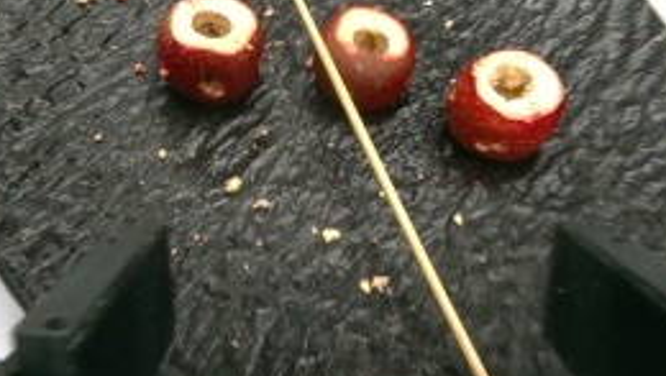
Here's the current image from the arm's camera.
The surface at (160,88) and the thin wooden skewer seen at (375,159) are 0.066 metres apart.
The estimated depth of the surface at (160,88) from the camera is 0.163 metres.
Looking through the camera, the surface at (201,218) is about 0.142 metres away.
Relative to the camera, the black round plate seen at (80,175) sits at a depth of 0.140 metres.
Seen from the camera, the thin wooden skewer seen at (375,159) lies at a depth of 0.156 metres.
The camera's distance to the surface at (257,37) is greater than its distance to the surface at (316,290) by 0.021 metres.
